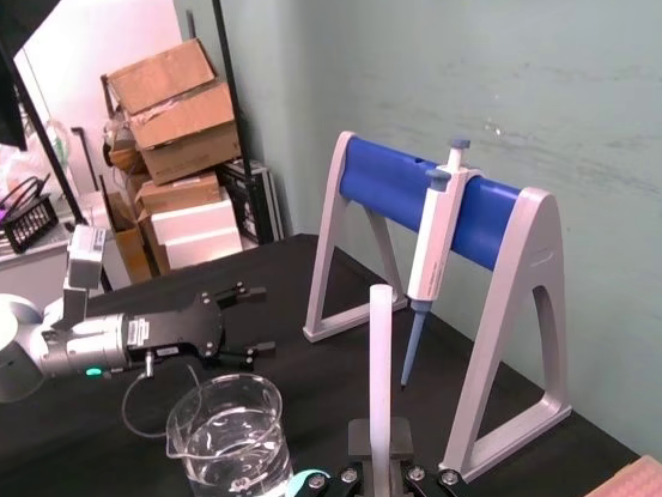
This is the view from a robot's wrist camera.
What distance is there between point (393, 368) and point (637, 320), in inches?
approx 15.8 in
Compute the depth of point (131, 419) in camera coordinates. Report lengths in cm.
About 55.0 cm.
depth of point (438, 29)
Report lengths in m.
0.869 m, roughly.
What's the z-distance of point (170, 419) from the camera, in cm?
It's 38.4 cm away.
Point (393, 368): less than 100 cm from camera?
yes
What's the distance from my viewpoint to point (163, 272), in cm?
Roughly 209.5 cm.
